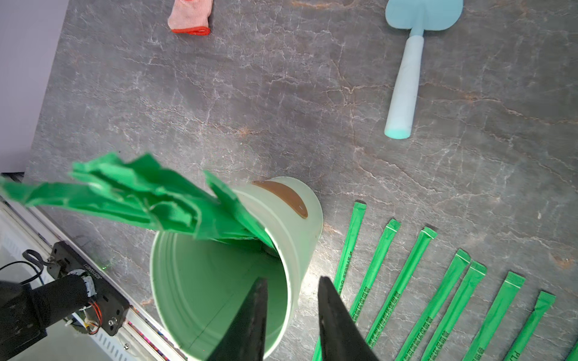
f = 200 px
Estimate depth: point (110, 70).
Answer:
Approx. 346 mm
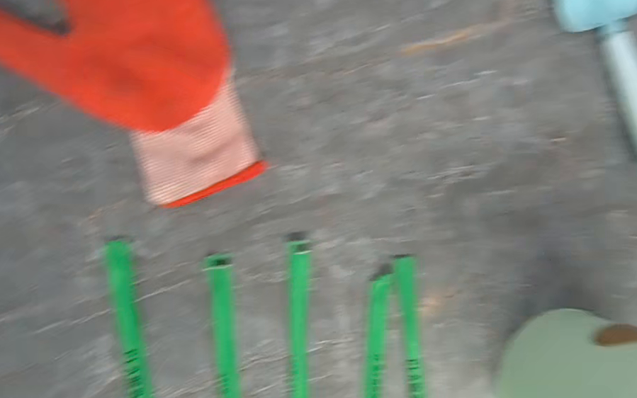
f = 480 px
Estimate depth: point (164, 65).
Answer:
Approx. 337 mm
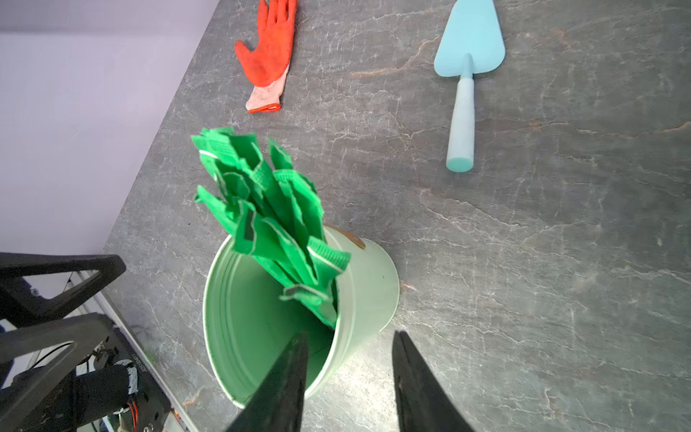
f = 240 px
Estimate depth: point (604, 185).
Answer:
Approx. 218 mm
